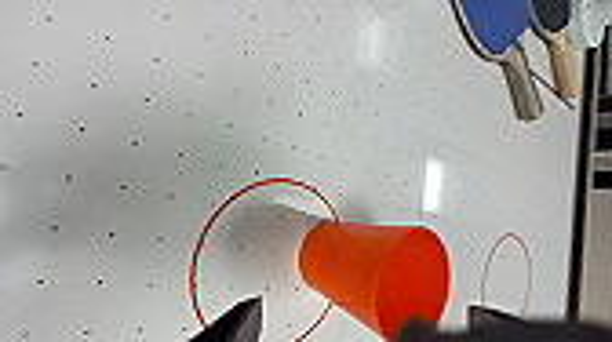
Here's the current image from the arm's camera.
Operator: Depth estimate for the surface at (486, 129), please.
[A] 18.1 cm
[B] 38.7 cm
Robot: B
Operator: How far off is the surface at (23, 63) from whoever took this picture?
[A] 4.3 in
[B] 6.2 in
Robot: B
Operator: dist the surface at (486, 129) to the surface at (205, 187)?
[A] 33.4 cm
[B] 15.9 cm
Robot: A
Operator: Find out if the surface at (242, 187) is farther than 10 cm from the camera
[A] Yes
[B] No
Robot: A
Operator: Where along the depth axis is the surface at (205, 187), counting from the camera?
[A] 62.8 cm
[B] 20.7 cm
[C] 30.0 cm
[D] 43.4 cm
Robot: B
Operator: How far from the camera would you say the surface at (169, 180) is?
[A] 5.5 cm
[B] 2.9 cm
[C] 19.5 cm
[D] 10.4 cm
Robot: C
